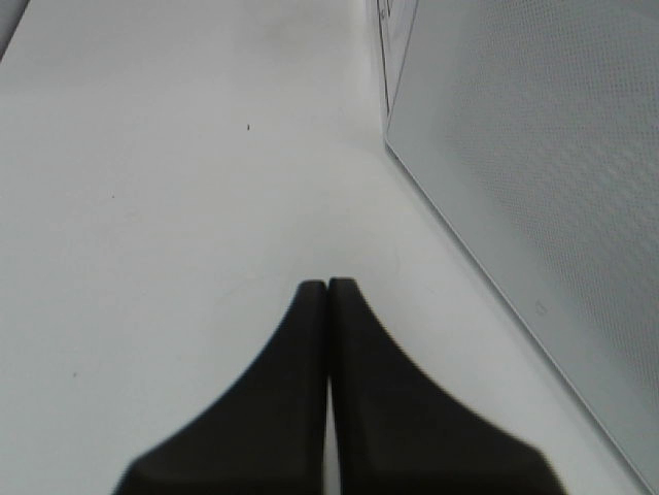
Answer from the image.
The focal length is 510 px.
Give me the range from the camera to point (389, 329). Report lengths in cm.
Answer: Roughly 34.1 cm.
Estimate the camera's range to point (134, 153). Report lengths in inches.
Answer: Roughly 16.2 in.
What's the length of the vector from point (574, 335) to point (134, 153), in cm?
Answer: Roughly 34.1 cm.
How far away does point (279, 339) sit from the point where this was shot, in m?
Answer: Roughly 0.092 m.
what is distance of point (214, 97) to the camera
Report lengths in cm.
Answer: Roughly 44.9 cm.
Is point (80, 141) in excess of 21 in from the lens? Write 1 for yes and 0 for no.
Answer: 0
